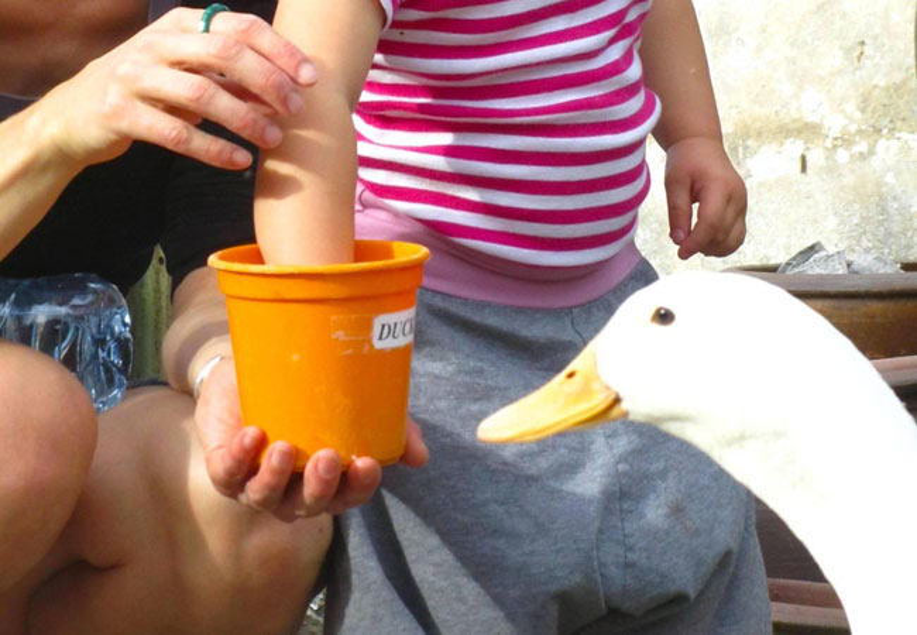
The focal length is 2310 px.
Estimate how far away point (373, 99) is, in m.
1.665
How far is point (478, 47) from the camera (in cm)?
162.7
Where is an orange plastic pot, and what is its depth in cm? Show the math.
Position in the image: (325, 346)
Opposite edges: (257, 247), (361, 453)
Span in pixels = √((361 - 257)² + (453 - 247)²) = 231 px
Actual span ≈ 13.8 cm
Distance from the camera = focal length · actual span / span in pixels = 2310 · 13.8 / 231 = 138.0 cm
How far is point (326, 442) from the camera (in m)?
1.402
